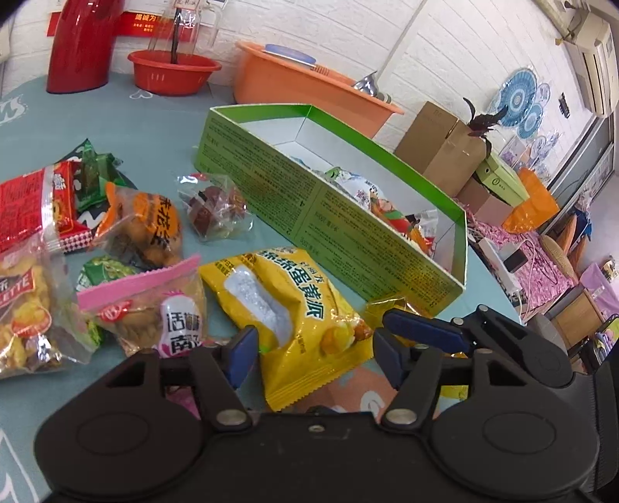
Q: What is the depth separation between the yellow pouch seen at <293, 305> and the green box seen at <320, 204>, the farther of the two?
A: approx. 8 cm
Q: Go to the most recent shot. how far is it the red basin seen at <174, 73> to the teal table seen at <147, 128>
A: approx. 15 cm
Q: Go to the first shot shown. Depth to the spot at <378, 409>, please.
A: approx. 18 cm
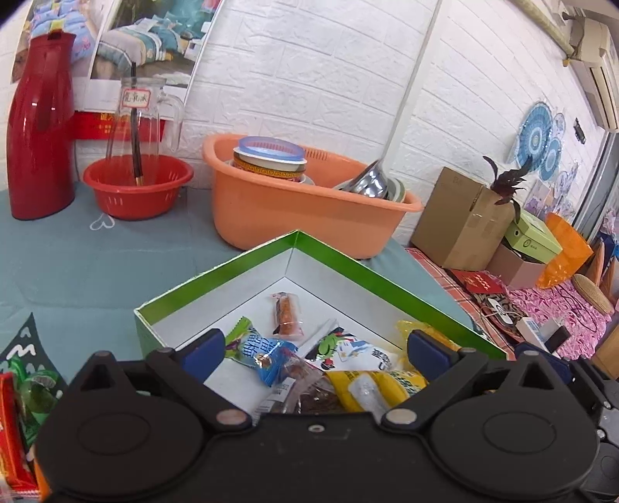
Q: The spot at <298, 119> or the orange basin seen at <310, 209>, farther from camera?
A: the spot at <298, 119>
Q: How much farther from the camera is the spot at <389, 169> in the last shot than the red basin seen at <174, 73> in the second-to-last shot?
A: 31 cm
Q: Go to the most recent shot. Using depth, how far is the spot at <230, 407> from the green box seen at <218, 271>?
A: approx. 18 cm
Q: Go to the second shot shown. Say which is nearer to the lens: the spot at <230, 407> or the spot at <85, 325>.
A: the spot at <230, 407>
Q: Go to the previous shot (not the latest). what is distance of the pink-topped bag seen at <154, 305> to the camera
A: approx. 12 cm
